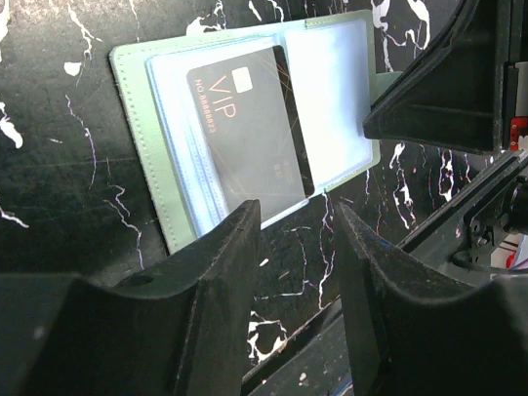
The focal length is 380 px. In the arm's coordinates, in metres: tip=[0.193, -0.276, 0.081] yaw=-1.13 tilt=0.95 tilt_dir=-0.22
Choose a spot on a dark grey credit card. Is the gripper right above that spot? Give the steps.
Dark grey credit card: pixel (243, 96)
Going straight down, the gripper lands at: (227, 187)
Offset right in the image ≈ 0.009 m
Offset up in the image ≈ 0.044 m
Image right, in the arm's axes = (cos(yaw), sin(yaw)) = (cos(-1.13), sin(-1.13)) = (0.427, -0.904)
Image up, in the arm's axes = (-sin(yaw), cos(yaw)) = (0.904, 0.427)
Move = offset right × image right + offset up × image up = 0.009 × (0.427, -0.904) + 0.044 × (0.904, 0.427) = (0.044, 0.011) m
Goal = tip + move = (0.193, -0.276) + (0.044, 0.011) = (0.237, -0.265) m
Distance to move = √(0.044² + 0.011²) = 0.045 m
Lined up (within 0.02 m)? 0.045 ≥ 0.02, so no
